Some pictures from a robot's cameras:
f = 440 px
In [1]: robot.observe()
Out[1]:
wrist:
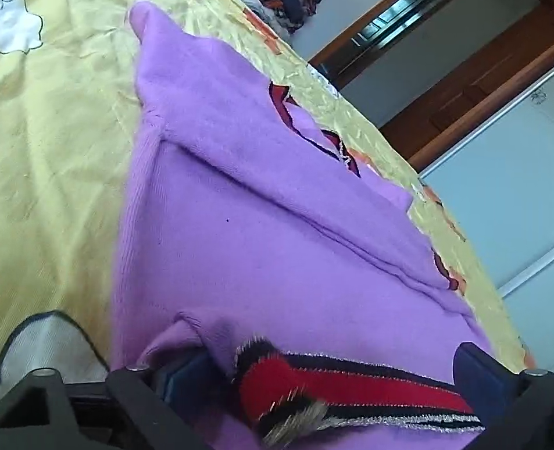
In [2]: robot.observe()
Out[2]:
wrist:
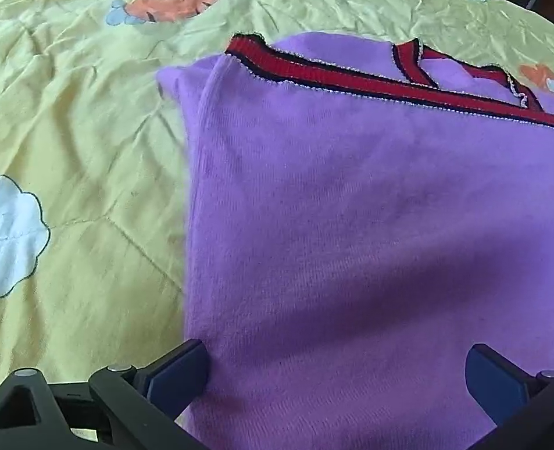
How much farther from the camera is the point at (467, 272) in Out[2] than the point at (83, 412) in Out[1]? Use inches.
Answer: 4.3 in.
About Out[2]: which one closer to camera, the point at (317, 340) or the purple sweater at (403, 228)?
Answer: The point at (317, 340).
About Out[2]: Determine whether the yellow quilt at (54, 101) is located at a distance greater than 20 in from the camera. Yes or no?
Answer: No.
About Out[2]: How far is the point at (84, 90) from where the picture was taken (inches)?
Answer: Approx. 9.2 in.
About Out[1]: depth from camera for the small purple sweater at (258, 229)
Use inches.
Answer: Approx. 9.8 in.
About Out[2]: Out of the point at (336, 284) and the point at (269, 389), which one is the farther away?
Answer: The point at (336, 284).
